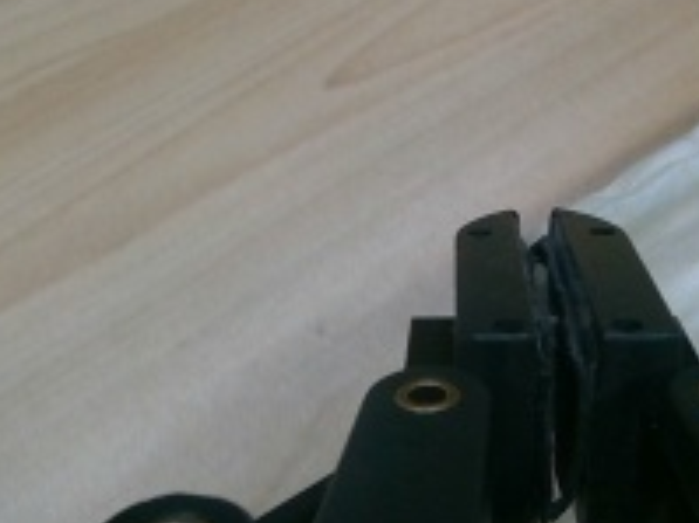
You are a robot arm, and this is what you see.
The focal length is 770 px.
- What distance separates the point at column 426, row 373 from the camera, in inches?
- 3.1 in.
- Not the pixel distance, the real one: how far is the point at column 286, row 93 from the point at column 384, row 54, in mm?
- 25 mm.
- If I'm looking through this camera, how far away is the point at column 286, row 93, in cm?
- 18.4 cm.
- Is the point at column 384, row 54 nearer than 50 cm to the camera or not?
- Yes.
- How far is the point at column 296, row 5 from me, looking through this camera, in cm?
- 19.5 cm.
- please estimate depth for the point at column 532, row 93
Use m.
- 0.177 m.
